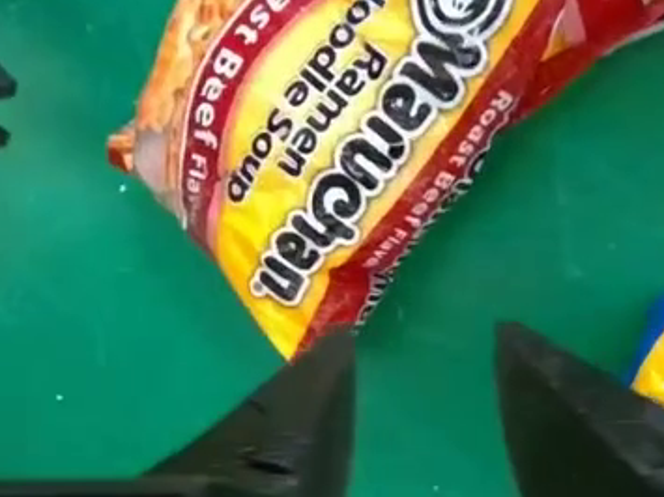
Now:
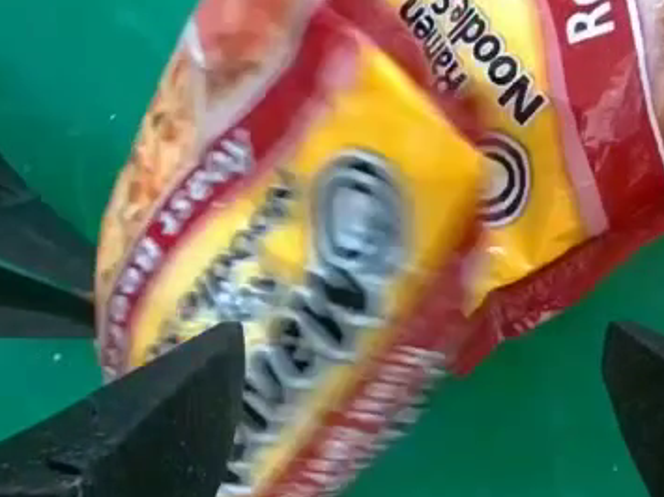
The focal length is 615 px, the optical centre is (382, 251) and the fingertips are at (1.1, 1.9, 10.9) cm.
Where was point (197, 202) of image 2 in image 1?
[277, 13]
